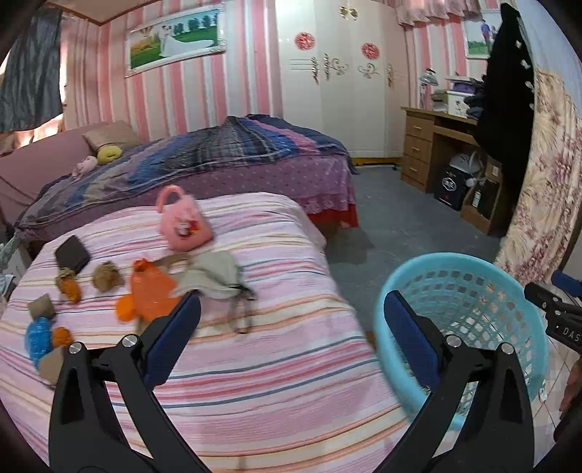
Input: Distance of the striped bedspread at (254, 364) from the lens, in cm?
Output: Around 17.2 centimeters.
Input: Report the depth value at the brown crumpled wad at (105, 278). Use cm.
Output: Maybe 23.6 centimeters.
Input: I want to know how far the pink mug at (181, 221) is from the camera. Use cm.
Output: Roughly 29.5 centimeters from the viewpoint.
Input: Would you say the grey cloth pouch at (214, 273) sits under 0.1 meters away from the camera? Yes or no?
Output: no
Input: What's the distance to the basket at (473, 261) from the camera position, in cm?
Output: The depth is 24.8 centimeters.
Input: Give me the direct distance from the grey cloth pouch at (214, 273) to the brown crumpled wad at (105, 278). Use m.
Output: Roughly 0.183 meters.
